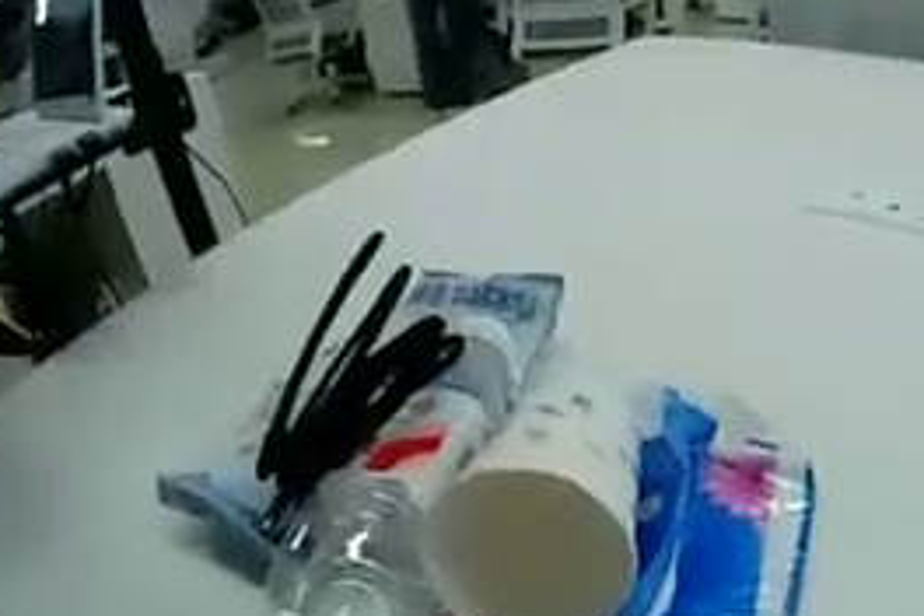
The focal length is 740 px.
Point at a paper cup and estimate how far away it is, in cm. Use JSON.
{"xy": [526, 537], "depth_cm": 22.0}
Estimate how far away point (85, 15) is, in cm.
42.0
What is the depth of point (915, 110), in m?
0.67
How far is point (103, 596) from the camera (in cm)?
29.1
